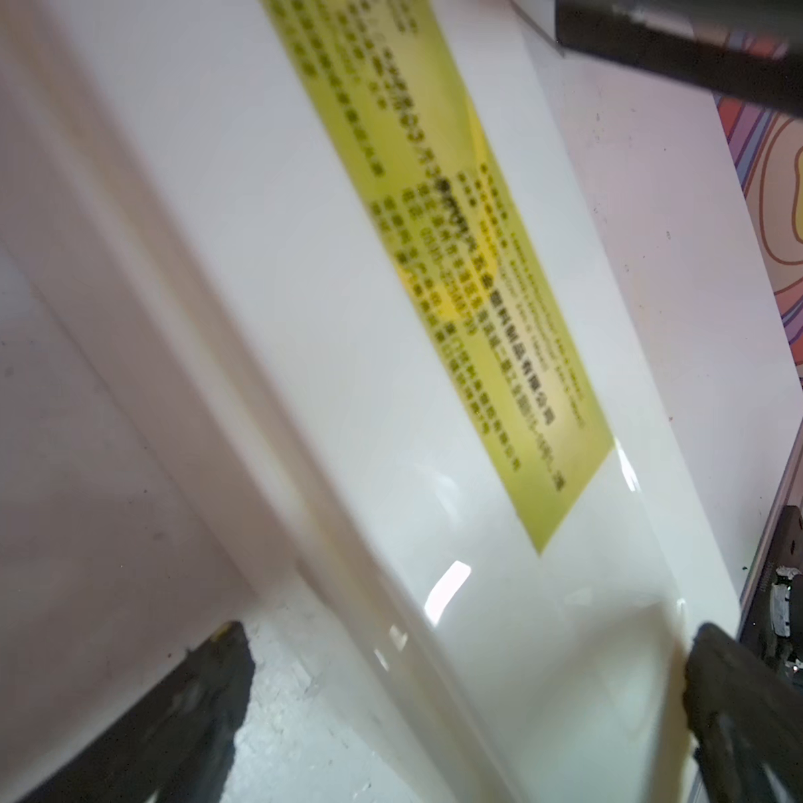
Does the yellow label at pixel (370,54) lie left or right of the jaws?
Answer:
Left
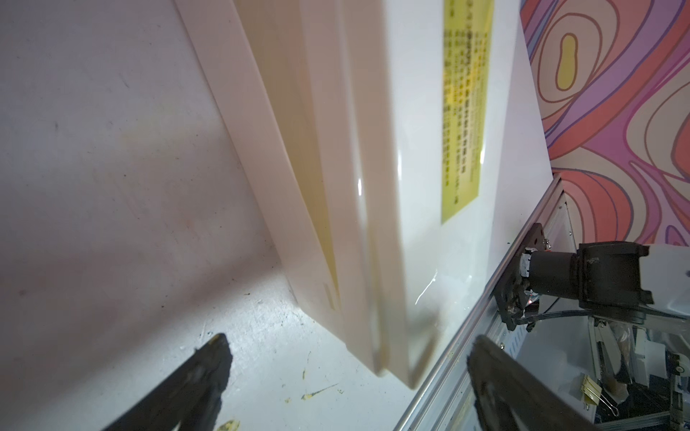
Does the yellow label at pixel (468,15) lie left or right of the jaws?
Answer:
Right
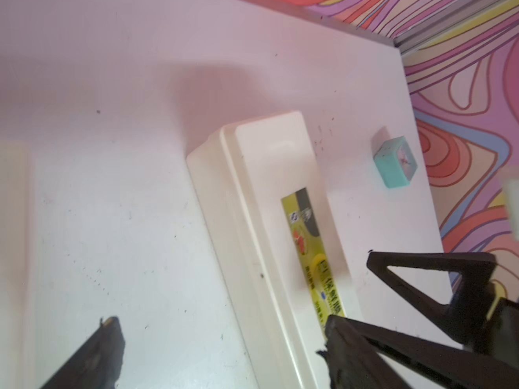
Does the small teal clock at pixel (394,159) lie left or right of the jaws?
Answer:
Right
